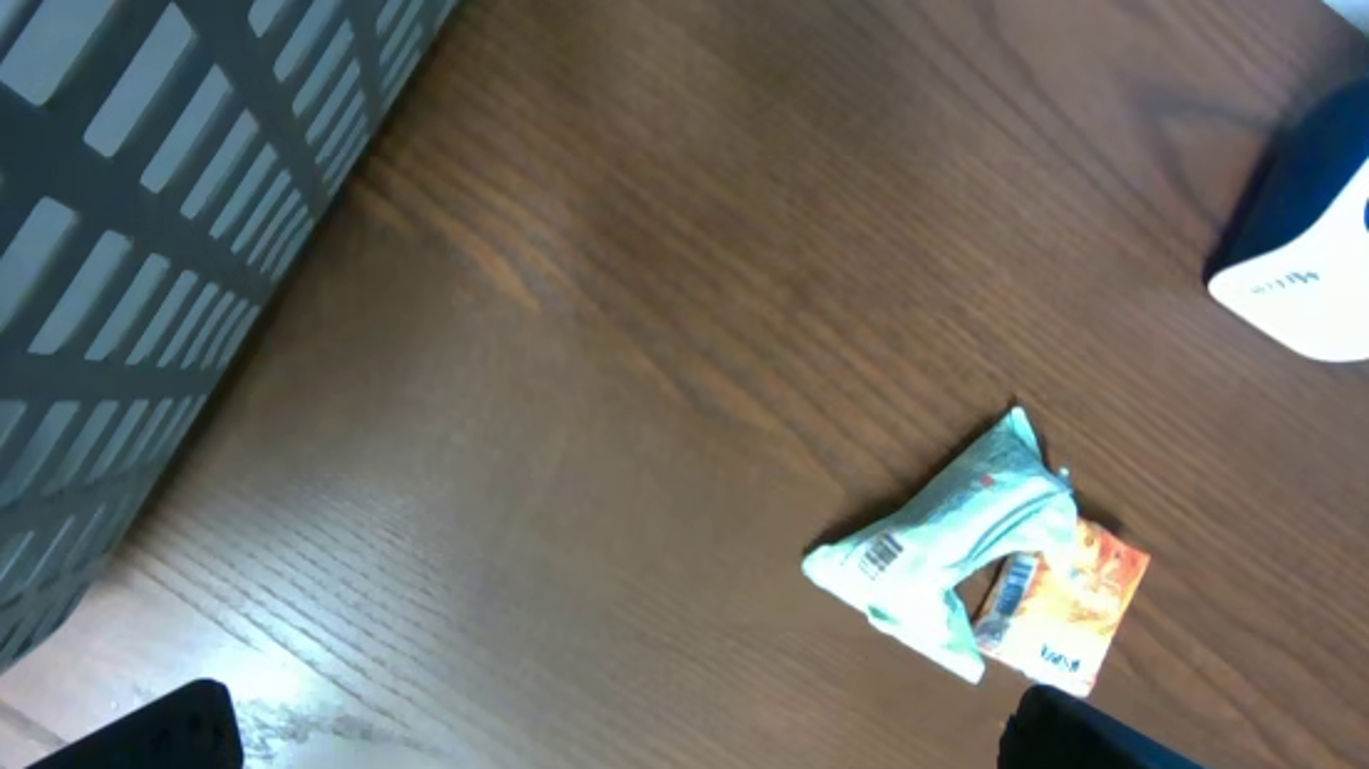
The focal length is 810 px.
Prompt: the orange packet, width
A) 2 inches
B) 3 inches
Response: A) 2 inches

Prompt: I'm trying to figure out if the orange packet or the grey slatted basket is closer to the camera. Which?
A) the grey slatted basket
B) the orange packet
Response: A) the grey slatted basket

